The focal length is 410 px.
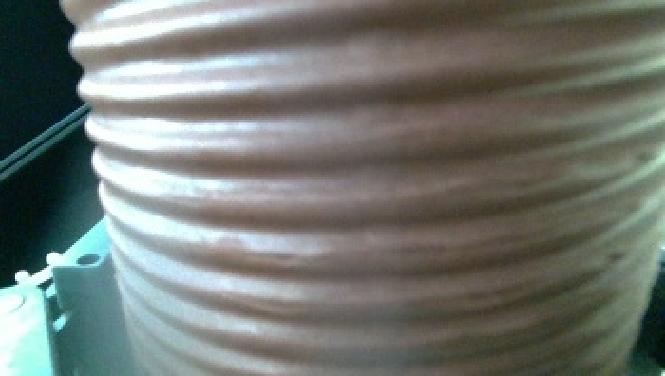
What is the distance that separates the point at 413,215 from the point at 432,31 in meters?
0.021

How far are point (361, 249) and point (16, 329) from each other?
0.054 metres

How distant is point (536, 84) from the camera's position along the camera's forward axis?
0.048 m

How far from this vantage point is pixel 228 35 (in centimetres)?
4.7

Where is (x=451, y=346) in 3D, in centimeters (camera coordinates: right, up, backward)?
(1.5, -2.0, -5.4)

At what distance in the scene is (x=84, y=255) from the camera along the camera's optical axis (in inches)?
2.74

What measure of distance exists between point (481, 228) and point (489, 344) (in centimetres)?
1.6

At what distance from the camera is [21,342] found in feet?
0.190

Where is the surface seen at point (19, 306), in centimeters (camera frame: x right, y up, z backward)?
(-5.1, -1.9, -6.4)

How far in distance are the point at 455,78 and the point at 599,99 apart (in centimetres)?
1.9

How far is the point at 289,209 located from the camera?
50 millimetres

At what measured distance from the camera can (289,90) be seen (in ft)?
0.155

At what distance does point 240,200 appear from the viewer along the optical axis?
0.168 feet

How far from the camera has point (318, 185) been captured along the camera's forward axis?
0.050 meters

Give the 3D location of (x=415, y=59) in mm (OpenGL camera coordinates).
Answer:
(9, 14, -46)

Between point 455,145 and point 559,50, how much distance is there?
1.6 cm

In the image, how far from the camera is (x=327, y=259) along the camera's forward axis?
0.167ft
